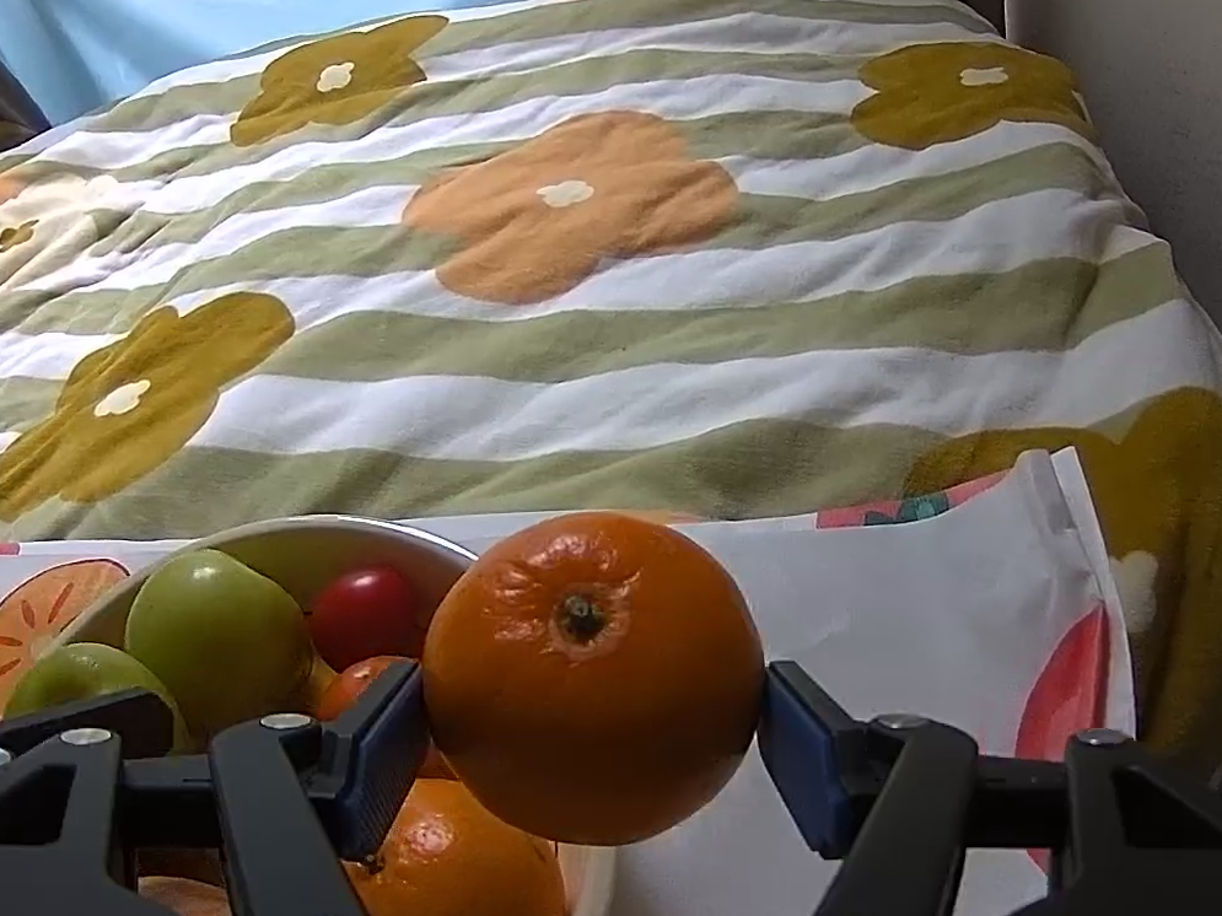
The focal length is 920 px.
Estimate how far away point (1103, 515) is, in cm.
44.8
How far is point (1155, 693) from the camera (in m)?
0.41
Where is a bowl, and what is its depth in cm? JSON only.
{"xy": [303, 551], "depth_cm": 27.3}
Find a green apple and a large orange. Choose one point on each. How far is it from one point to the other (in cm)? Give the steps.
Green apple: at (221, 635), depth: about 23.1 cm
Large orange: at (590, 662), depth: about 12.0 cm
Difference in the image plane: about 10.1 cm
Depth difference = 23.1 - 12.0 = 11.1 cm
Distance = sqrt(difference in the image plane^2 + depth difference^2) = sqrt(10.1^2 + 11.1^2) = 15.0 cm
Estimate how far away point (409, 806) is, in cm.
18.6
